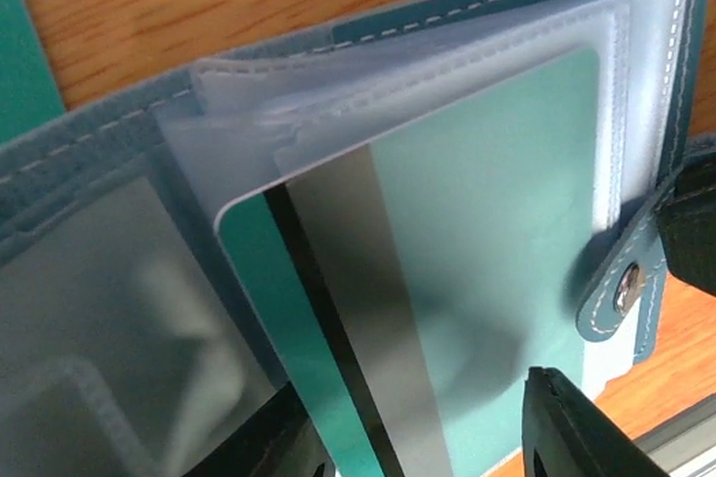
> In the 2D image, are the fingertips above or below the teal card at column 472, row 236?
below
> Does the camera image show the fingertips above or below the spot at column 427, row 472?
above
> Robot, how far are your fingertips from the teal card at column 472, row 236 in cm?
approx. 3.5cm
